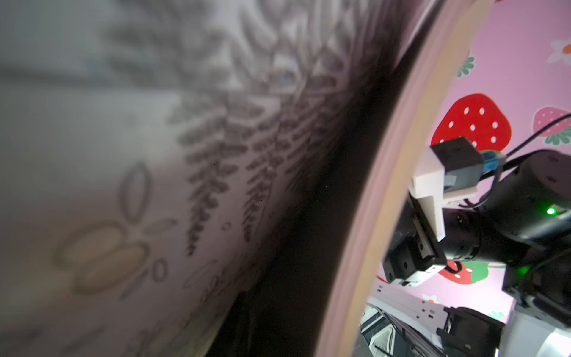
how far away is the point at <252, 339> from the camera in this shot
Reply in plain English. The distance from the camera to the point at <252, 339> is 7.9 cm.
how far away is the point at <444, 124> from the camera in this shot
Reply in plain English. The distance from the camera to the point at <444, 124> is 58.6 cm.
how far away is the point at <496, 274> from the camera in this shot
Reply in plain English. The distance from the camera to the point at <496, 274> is 60.3 cm.
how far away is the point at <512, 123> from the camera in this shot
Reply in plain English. The distance from the camera to the point at <512, 123> is 51.0 cm.
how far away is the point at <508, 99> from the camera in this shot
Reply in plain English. The distance from the camera to the point at <508, 99> is 50.4 cm.
